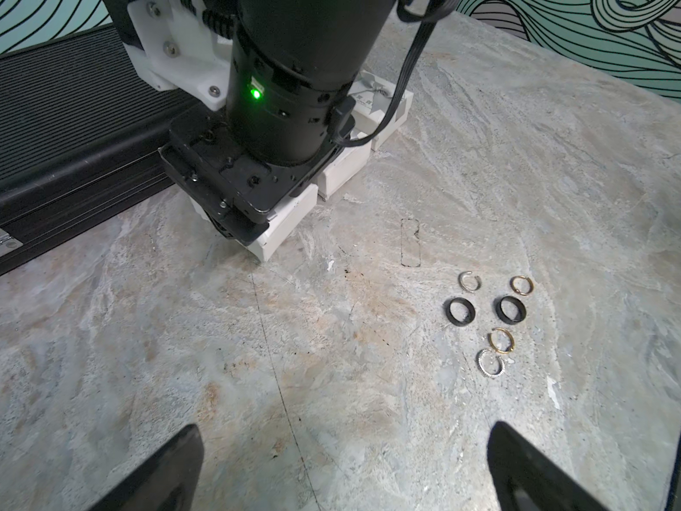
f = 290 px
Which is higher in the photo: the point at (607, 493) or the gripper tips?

The gripper tips

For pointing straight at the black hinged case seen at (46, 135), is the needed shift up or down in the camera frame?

Up

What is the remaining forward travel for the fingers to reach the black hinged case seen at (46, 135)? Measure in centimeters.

Approx. 21 cm

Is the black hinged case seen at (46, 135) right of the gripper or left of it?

Left

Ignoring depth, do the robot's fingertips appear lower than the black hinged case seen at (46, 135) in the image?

Yes

